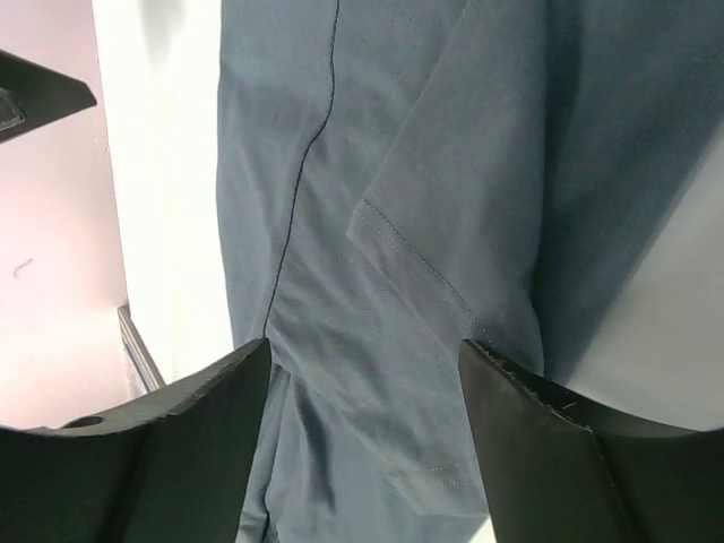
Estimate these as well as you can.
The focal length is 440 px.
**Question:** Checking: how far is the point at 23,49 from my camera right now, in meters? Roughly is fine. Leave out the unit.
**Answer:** 0.48

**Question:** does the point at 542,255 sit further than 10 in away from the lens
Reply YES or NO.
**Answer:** NO

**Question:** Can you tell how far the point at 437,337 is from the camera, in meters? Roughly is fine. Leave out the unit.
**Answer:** 0.17

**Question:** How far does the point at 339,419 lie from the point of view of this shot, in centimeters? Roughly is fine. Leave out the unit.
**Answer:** 24

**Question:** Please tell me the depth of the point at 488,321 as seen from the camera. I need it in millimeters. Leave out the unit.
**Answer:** 143

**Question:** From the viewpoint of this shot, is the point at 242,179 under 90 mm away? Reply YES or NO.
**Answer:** NO

